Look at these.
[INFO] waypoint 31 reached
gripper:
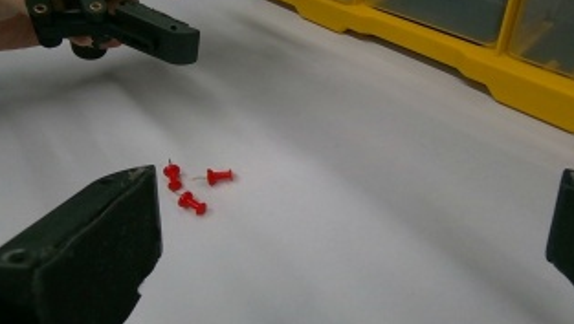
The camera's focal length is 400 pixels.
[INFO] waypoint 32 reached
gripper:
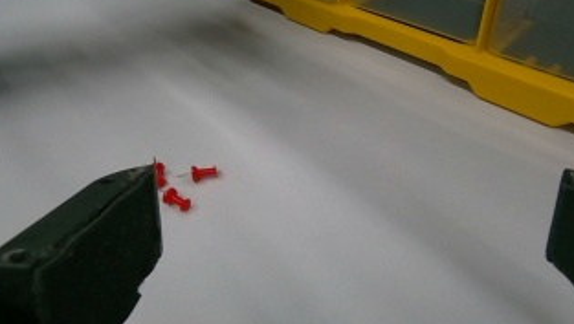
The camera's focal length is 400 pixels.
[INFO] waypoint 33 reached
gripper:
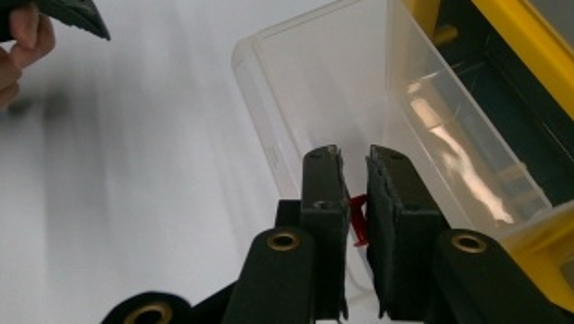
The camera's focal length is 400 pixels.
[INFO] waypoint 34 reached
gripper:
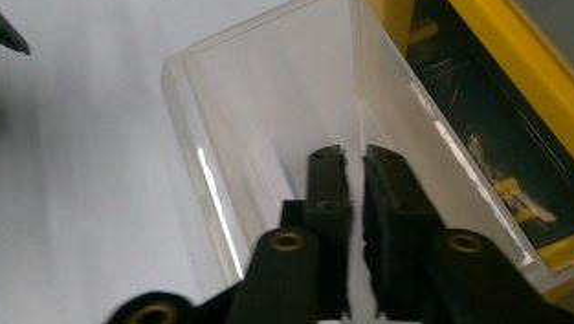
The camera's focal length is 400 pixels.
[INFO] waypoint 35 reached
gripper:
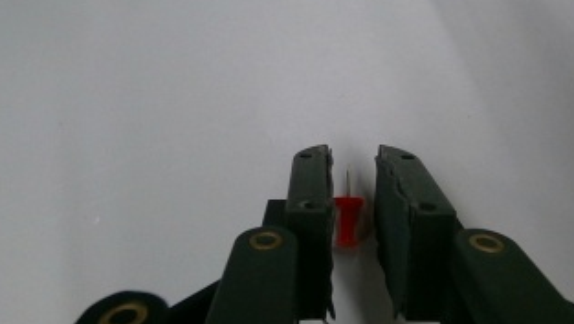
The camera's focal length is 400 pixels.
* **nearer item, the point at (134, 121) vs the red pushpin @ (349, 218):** The red pushpin @ (349, 218).
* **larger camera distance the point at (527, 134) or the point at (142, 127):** The point at (142, 127).
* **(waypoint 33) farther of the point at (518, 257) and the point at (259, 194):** The point at (259, 194).
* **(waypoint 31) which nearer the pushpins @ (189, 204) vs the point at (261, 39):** The pushpins @ (189, 204).
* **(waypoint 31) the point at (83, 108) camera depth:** 29.4 cm.
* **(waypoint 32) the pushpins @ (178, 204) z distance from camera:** 21.1 cm.
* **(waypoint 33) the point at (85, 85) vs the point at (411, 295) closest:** The point at (411, 295).
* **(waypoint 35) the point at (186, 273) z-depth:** 11.8 cm.
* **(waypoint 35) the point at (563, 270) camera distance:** 9.8 cm.
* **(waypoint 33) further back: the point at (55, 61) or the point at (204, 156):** The point at (55, 61).
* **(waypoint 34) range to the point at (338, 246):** 7.6 cm.
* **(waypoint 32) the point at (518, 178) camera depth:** 19.7 cm.
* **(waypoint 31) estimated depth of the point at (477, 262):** 16.9 cm.
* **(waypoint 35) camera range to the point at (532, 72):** 11.5 cm.
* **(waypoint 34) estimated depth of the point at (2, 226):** 24.7 cm.
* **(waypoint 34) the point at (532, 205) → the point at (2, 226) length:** 29.4 cm.
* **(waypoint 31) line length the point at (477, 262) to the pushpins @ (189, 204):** 14.1 cm.
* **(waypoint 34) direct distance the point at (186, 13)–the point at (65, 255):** 17.7 cm.
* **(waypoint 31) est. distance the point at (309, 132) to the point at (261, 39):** 13.2 cm.
